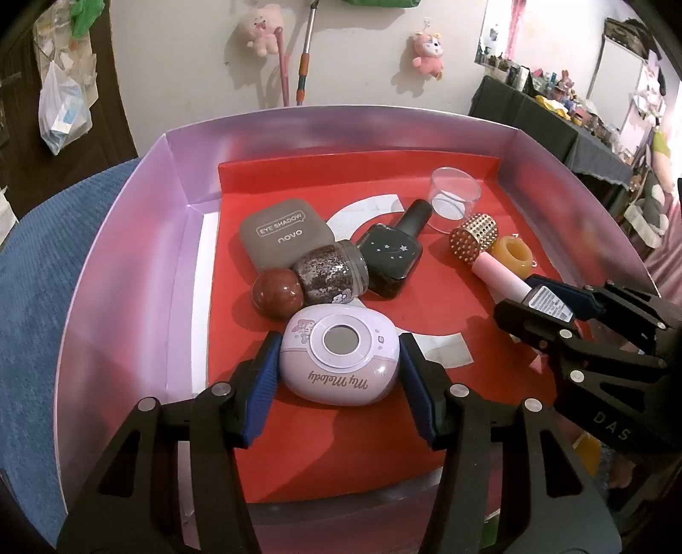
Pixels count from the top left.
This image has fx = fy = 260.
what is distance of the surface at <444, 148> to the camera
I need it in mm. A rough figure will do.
The surface at <444, 148> sits about 197 millimeters away.
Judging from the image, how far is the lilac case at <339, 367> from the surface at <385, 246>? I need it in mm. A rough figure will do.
Estimated: 73 millimeters.
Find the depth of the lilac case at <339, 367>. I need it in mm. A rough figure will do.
About 94 millimeters.
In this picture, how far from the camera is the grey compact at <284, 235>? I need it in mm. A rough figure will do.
About 143 millimeters from the camera.
